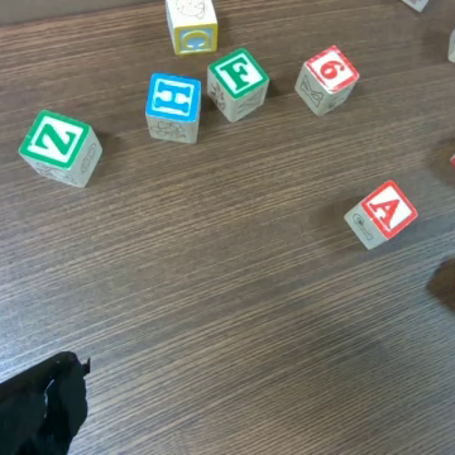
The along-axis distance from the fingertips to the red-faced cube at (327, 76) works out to 218 mm.
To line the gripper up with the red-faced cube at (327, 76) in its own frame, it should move 26 mm to the right and 43 mm up.
